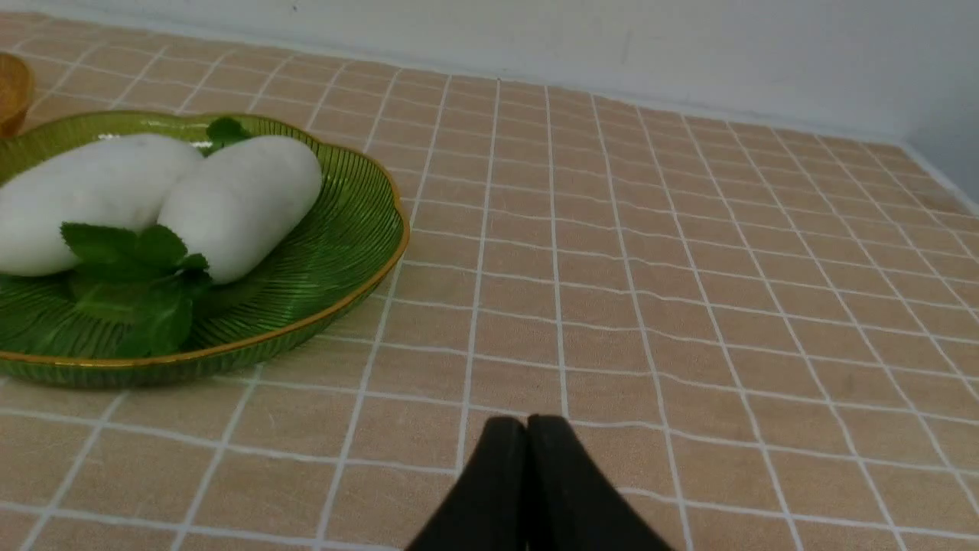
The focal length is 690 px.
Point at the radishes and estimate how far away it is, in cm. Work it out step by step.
Location: (176, 199)
Edge pixels: (204, 158), (283, 237)
Size in the image = sqrt((283 - 204)^2 + (237 - 158)^2) = 112 px
Physical size ≈ 6.2 cm
Distance from the camera = focal length * physical size / size in the image = 690 * 6.2 / 112 = 38.2 cm
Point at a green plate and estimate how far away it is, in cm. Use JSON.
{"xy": [336, 261], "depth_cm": 39.8}
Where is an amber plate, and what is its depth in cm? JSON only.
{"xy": [11, 92], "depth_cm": 47.4}
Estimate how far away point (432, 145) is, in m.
0.572
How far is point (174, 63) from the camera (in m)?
0.638
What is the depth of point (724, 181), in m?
0.606
